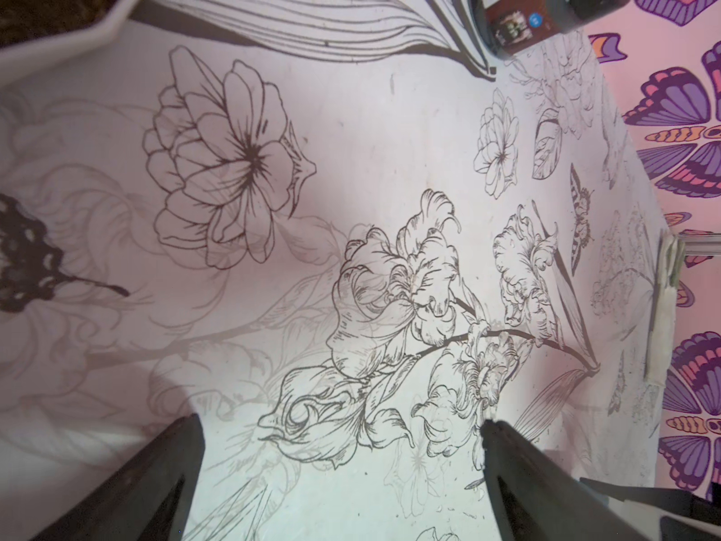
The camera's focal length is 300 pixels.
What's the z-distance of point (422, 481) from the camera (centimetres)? 16.9 centimetres.
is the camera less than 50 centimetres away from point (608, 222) Yes.
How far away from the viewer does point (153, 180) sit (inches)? 3.3 inches.
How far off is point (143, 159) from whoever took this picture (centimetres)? 8.1 centimetres.
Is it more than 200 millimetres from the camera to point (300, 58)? No.
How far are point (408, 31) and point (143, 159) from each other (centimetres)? 12.8 centimetres.
